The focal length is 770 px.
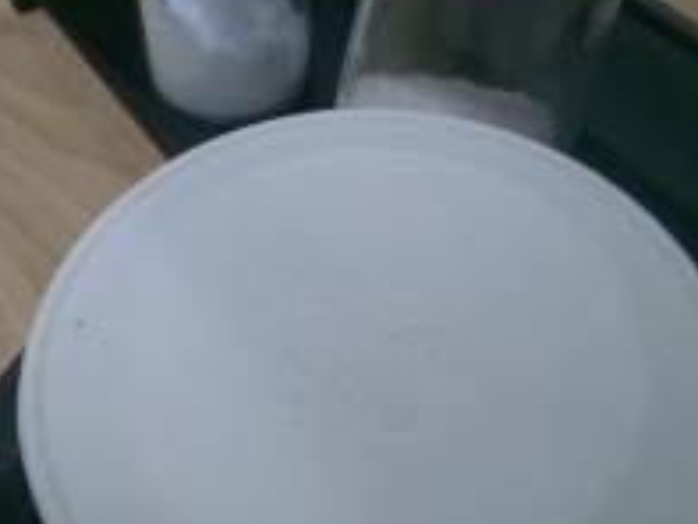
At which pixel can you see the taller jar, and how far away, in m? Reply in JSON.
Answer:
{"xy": [494, 19], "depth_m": 0.161}

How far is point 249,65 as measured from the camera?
243mm

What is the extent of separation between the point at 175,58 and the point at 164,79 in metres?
0.012

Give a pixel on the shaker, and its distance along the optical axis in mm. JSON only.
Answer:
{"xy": [221, 1], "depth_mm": 226}

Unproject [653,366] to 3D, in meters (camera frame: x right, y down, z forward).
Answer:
(0.028, 0.010, 0.074)

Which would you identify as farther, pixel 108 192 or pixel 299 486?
pixel 108 192

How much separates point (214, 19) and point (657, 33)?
0.574ft

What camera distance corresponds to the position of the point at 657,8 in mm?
314

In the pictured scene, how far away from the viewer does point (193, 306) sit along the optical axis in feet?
0.245

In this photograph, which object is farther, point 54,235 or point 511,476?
point 54,235

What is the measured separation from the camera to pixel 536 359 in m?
0.074

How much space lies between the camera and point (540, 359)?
0.074 metres

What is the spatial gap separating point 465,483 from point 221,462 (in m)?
0.021

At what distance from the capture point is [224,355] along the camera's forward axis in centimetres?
7.2

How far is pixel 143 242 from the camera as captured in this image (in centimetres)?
7.9

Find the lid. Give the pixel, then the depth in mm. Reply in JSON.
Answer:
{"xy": [387, 408], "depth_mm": 70}

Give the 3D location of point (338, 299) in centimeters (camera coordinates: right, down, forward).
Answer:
(-0.1, 0.4, 7.6)

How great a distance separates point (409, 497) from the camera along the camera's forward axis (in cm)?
6.4
